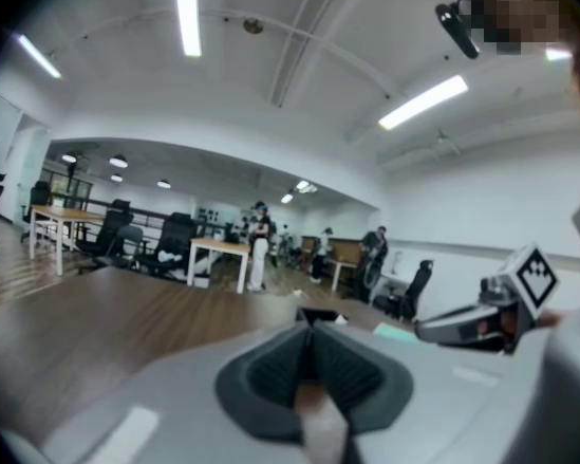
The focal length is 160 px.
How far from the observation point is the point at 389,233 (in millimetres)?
2964

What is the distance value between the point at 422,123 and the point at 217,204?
6254mm

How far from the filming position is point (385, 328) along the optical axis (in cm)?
40.9

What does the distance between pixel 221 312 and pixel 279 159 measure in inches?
98.56

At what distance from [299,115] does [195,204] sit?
4846 millimetres

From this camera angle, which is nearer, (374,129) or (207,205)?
(374,129)

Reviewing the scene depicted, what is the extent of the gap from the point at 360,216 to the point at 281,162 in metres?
2.446

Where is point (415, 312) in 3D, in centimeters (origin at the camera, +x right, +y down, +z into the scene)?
(161.6, 103.4, 154.2)

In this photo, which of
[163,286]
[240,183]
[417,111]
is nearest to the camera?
[163,286]

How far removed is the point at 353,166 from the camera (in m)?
2.888

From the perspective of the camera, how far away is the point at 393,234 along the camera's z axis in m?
2.857

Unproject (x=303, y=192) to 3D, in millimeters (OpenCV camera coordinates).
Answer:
(455, -1342, 5360)

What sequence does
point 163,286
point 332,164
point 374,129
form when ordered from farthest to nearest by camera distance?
1. point 332,164
2. point 374,129
3. point 163,286

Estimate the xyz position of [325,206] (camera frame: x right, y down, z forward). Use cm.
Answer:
(125.0, -90.4, 547.0)

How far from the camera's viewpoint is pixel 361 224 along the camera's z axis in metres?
3.731

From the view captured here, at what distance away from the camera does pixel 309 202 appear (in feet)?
18.849

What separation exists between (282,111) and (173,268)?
2.982 meters

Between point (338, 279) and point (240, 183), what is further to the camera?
point (240, 183)

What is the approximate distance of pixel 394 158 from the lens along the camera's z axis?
255.6 centimetres

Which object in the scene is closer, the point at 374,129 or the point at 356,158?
the point at 374,129

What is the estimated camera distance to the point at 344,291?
3360 mm

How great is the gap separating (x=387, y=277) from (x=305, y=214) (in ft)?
12.977

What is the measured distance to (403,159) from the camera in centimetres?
251.1
